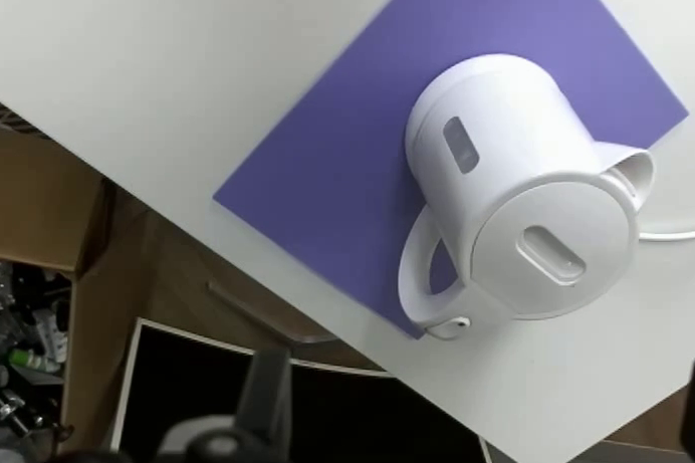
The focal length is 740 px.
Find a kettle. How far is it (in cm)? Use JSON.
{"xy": [534, 191], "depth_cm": 45.0}
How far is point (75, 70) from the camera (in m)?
0.557
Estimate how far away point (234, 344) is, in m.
1.651
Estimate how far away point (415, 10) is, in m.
0.554
